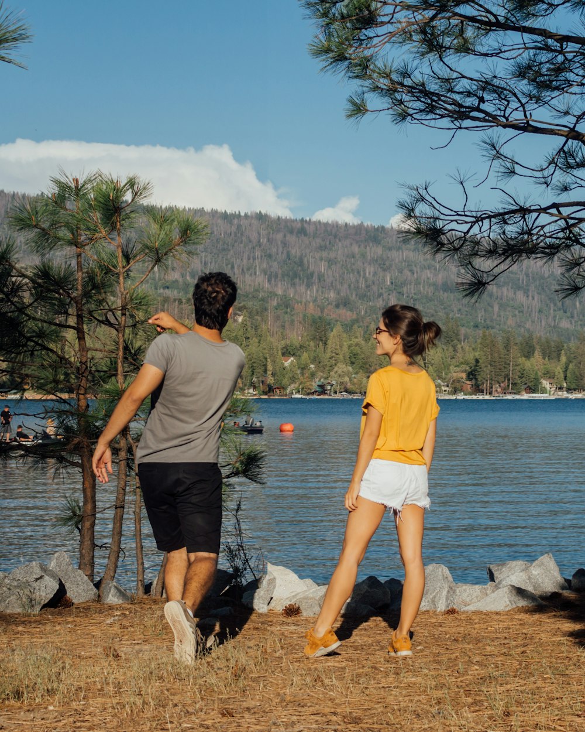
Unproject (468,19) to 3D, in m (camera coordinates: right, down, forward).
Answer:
(1.24, -2.44, 5.80)

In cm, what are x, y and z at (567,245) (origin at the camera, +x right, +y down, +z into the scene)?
(219, -96, 658)

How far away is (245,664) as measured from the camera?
415 cm

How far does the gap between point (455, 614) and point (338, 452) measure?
35969 millimetres

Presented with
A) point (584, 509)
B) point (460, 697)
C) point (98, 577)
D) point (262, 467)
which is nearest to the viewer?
point (460, 697)

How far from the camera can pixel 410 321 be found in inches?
178

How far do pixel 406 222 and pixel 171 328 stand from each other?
2.89 metres

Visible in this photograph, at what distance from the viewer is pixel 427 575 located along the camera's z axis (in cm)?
659

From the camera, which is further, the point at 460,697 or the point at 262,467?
the point at 262,467

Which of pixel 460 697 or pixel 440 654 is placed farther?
pixel 440 654

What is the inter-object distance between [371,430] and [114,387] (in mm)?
3482

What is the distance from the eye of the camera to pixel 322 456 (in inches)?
1555

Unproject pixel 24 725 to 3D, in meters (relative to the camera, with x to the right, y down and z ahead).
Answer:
(-1.05, 1.40, 3.23)

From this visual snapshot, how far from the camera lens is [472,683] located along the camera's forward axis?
12.6ft

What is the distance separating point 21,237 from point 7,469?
24981mm

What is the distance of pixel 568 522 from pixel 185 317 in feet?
43.5

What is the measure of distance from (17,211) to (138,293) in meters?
1.36

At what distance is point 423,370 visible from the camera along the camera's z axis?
452 centimetres

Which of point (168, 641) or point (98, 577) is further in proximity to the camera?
point (98, 577)

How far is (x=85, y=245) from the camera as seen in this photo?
7871mm

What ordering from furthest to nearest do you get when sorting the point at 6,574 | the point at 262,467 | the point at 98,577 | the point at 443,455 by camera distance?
1. the point at 443,455
2. the point at 98,577
3. the point at 262,467
4. the point at 6,574

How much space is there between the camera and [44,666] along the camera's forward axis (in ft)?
13.2

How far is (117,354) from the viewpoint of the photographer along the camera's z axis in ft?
25.8
